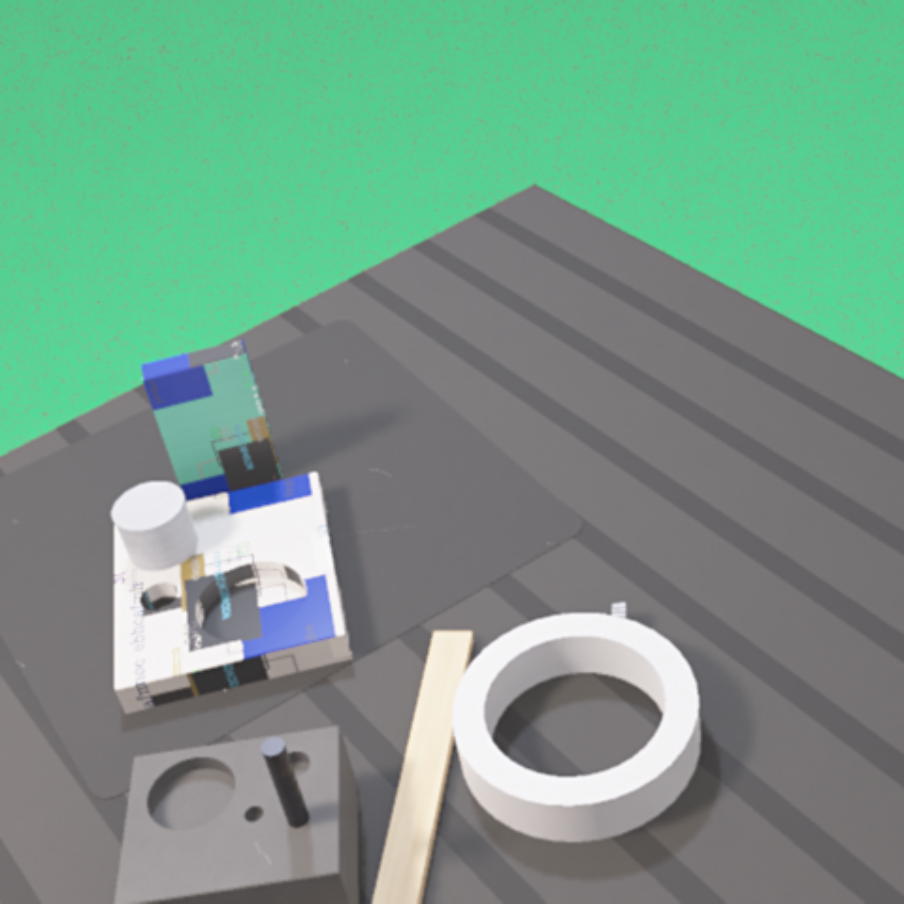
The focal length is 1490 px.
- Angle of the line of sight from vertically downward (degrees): 51
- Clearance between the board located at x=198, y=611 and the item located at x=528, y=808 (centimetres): 6.7
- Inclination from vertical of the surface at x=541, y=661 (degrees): 0
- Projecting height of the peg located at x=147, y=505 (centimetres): 2.8
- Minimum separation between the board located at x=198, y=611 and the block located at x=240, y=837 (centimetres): 6.1
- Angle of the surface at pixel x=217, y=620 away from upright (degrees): 90
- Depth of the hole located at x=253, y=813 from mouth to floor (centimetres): 0.5
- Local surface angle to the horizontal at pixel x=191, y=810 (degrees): 0
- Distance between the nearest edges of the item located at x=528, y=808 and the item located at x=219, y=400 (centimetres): 19.2
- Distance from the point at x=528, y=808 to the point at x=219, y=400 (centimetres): 27.9
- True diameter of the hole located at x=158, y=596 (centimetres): 1.9
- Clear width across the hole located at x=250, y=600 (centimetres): 5.2
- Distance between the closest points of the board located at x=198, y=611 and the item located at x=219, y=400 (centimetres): 1.9
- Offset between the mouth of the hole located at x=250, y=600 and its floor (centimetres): 1.1
